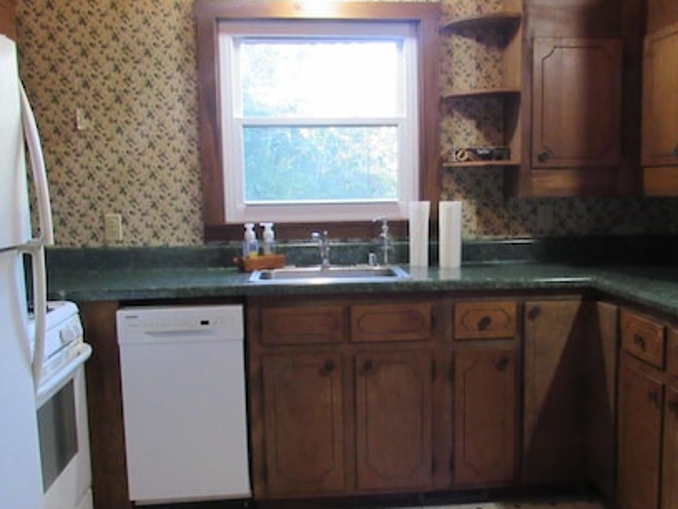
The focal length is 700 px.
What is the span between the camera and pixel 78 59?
3.14 meters

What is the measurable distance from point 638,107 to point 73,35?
247 cm

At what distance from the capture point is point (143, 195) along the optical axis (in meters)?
3.20

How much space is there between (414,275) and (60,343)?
135cm

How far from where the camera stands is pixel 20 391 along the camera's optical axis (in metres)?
1.65

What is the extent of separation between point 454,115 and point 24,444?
231 centimetres

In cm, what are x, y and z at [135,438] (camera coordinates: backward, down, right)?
(-268, 69, -77)

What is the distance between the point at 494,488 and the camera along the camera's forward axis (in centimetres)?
281

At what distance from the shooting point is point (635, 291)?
2.37m

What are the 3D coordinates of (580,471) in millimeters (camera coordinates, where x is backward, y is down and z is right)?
(-2792, 888, 990)

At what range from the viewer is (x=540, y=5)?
9.69ft

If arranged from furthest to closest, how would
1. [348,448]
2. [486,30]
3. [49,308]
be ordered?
1. [486,30]
2. [348,448]
3. [49,308]

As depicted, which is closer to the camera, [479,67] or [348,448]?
[348,448]

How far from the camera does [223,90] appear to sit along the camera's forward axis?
318 cm

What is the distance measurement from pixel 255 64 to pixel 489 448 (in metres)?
1.97

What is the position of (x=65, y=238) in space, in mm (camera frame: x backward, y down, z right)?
(-3189, -68, -1207)

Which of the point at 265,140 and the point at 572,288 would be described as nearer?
the point at 572,288

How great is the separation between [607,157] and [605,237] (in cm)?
48

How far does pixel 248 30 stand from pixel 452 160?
3.54 feet

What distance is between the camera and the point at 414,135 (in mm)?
3252

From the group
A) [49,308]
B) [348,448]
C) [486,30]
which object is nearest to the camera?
[49,308]

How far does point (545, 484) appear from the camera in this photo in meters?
2.81

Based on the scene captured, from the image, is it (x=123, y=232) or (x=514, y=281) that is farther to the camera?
(x=123, y=232)
